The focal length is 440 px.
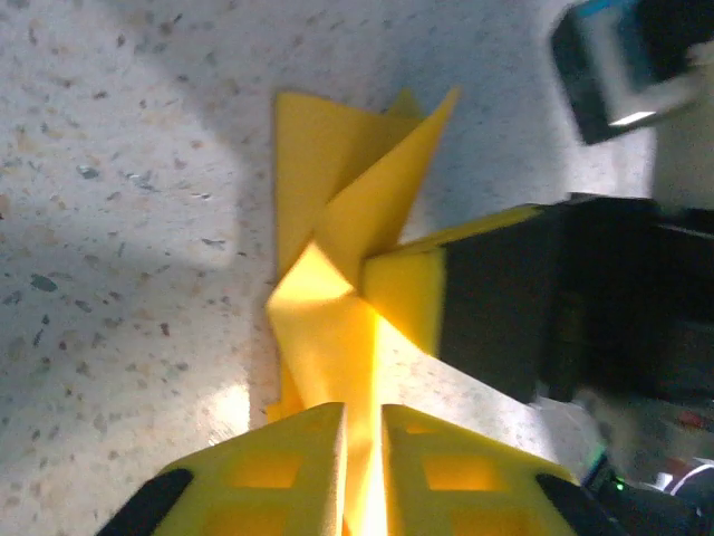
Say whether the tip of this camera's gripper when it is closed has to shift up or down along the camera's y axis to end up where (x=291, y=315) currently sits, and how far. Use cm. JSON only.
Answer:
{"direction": "up", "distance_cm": 1.9}

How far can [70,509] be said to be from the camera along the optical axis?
10.2cm

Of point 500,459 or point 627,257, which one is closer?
point 500,459

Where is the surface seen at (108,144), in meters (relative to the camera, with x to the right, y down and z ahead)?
(-0.058, -0.029, 0.101)

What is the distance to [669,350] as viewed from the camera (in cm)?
9.8

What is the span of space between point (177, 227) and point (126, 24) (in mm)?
49

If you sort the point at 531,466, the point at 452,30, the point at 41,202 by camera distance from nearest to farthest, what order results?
1. the point at 531,466
2. the point at 41,202
3. the point at 452,30

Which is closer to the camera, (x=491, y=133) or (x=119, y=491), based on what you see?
(x=119, y=491)

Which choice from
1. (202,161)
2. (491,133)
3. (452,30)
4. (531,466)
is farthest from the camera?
(491,133)

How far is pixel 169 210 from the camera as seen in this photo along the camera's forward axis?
11.1 cm

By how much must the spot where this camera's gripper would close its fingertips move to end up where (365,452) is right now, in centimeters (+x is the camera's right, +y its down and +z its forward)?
(0.2, 3.1, 5.9)

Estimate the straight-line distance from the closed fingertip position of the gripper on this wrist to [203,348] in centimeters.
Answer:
5.4

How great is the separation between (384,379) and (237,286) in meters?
0.077

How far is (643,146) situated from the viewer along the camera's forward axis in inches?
15.20

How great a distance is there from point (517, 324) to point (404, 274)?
0.037m

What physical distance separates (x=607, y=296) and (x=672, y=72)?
62mm

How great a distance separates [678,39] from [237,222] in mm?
127

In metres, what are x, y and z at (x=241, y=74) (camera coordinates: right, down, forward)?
(-0.032, -0.054, 0.121)

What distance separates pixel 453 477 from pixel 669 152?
11.1 cm

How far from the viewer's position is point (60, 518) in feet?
0.331

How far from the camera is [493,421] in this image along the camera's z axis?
0.241 m

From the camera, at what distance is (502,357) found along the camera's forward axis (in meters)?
0.129

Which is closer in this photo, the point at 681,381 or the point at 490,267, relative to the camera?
the point at 681,381

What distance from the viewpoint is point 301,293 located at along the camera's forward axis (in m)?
0.139

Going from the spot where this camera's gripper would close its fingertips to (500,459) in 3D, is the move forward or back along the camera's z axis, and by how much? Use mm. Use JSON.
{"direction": "back", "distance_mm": 26}

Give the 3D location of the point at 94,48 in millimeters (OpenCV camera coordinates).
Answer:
(-59, -49, 97)

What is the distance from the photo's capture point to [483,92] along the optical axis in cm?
20.4
